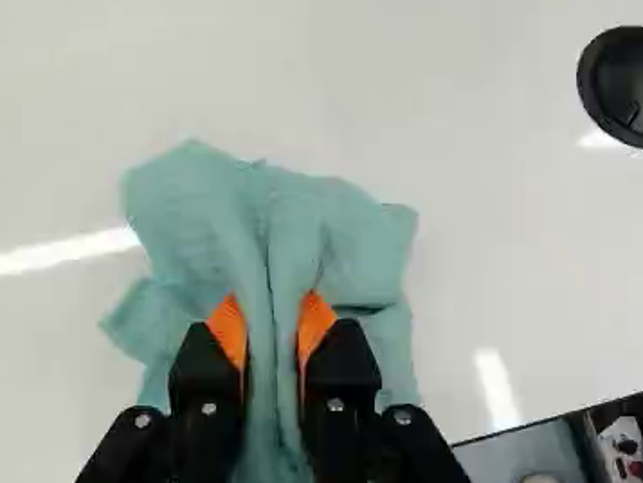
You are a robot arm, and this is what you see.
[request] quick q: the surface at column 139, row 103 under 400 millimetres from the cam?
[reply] yes
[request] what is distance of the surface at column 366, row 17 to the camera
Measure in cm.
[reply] about 30.3 centimetres
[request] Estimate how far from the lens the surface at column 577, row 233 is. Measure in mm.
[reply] about 297 millimetres
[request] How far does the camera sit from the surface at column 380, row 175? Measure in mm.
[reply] about 286 millimetres
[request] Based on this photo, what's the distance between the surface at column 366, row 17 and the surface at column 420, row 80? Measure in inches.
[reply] about 2.3 inches
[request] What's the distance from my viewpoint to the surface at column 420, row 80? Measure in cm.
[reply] about 30.0 centimetres
